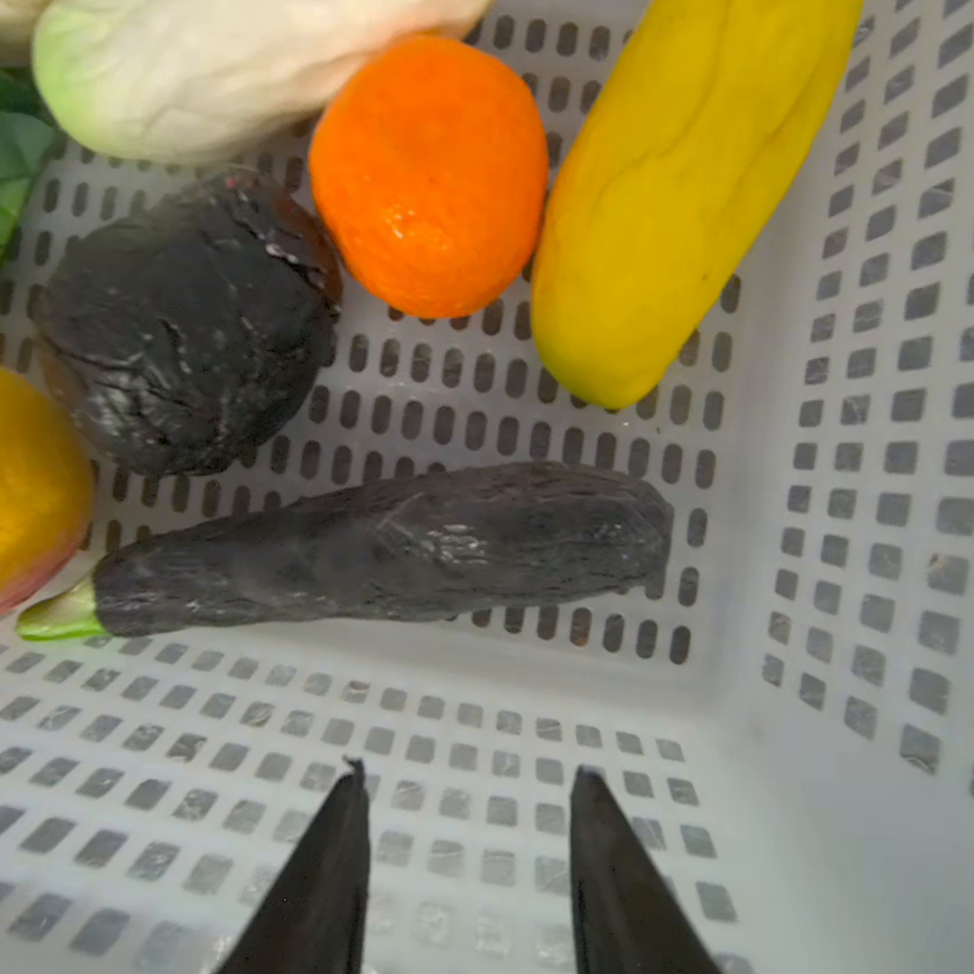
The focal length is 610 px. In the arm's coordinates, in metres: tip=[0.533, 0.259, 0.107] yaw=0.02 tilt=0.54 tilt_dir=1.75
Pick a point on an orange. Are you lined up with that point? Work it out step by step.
Orange: at (431, 153)
Spot straight below the gripper: (489, 667)
Gap right in the image: about -0.010 m
Gap up in the image: about 0.117 m
Image right, in the arm's axes = (cos(yaw), sin(yaw)) = (cos(0.02), sin(0.02)) = (1.000, 0.020)
Image up, in the arm's axes = (-sin(yaw), cos(yaw)) = (-0.020, 1.000)
Move = gap right * image right + gap up * image up = -0.010 * (1.000, 0.020) + 0.117 * (-0.020, 1.000) = (-0.012, 0.117) m
Target = tip + move = (0.533, 0.259) + (-0.012, 0.117) = (0.521, 0.376) m
Length of the move = sqrt((-0.012)^2 + 0.117^2) = 0.118 m
Lined up (within 0.02 m)? 0.118 >= 0.02, so no
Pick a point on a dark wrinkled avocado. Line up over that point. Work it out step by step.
Dark wrinkled avocado: at (190, 300)
Spot straight below the gripper: (489, 667)
Gap right in the image: about -0.063 m
Gap up in the image: about 0.087 m
Image right, in the arm's axes = (cos(yaw), sin(yaw)) = (cos(0.02), sin(0.02)) = (1.000, 0.020)
Image up, in the arm's axes = (-sin(yaw), cos(yaw)) = (-0.020, 1.000)
Move = gap right * image right + gap up * image up = -0.063 * (1.000, 0.020) + 0.087 * (-0.020, 1.000) = (-0.065, 0.086) m
Target = tip + move = (0.533, 0.259) + (-0.065, 0.086) = (0.468, 0.345) m
Length of the move = sqrt((-0.065)^2 + 0.086^2) = 0.108 m
Already lined up (within 0.02 m)? 0.108 >= 0.02, so no
